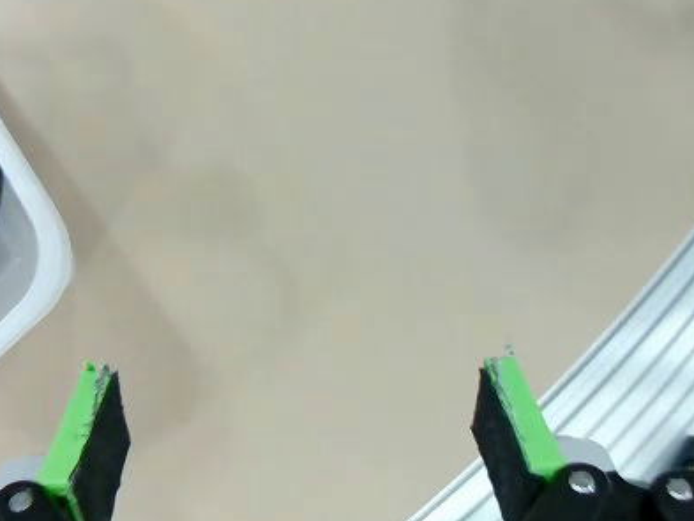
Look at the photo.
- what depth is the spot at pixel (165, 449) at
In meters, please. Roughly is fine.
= 0.39
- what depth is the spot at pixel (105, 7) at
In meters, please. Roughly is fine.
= 0.39
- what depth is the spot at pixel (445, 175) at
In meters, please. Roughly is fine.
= 0.42
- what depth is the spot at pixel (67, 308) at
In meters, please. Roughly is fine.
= 0.38
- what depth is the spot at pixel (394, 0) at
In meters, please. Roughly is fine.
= 0.43
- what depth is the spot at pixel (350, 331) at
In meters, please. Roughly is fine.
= 0.41
